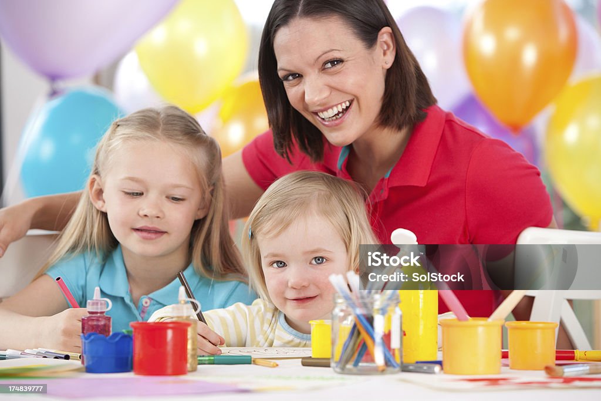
camera range to the glass jar = 1.28 meters.
the glue bottle at (417, 310) width (real) = 0.04 meters.
the glass jar grip opening = 0.08 meters.
real length of the glue bottle at (417, 310) = 0.16 meters.
closest between the yellow balloon at (240, 117) and the glue bottle at (417, 310) = The glue bottle.
